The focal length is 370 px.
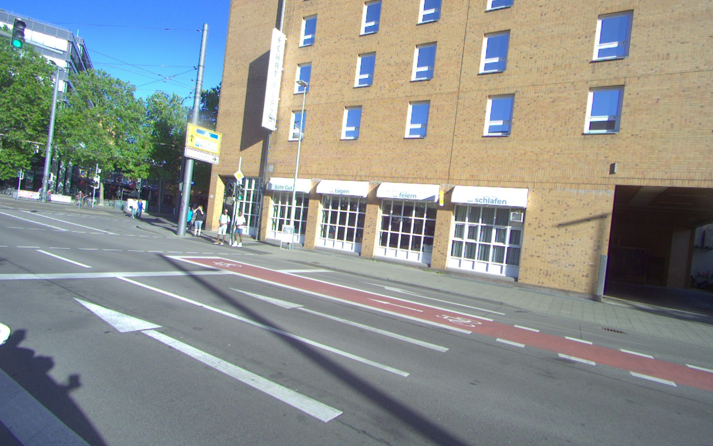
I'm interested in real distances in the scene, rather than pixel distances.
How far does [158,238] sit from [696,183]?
73.7ft

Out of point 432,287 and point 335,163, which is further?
point 335,163

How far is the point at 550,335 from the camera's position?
779 centimetres

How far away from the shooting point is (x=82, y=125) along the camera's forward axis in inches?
2215

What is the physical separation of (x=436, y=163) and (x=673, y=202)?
34.5 feet

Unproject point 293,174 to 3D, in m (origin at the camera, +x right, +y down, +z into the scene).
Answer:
(-3.73, -2.80, 22.38)

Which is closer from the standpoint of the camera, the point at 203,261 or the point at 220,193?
the point at 203,261

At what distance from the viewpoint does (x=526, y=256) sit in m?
15.4

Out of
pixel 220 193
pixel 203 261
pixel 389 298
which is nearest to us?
pixel 389 298

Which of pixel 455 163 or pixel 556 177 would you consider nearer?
pixel 556 177

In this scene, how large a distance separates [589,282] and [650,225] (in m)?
17.2

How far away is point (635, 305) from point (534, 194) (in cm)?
533

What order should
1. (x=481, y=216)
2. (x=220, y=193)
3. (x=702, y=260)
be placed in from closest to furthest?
1. (x=481, y=216)
2. (x=220, y=193)
3. (x=702, y=260)

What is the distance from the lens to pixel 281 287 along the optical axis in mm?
9086

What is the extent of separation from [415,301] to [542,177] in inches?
353

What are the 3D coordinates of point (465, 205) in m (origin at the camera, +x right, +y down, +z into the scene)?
(4.99, -0.79, 17.11)

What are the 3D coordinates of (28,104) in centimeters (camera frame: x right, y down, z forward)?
(-4165, -1443, 4814)

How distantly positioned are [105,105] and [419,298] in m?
61.7

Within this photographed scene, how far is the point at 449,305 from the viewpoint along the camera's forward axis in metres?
9.93

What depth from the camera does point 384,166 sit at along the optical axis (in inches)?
756

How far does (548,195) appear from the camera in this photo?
15144 mm

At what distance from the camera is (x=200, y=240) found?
66.4 ft

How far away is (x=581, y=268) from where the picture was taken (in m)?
14.3
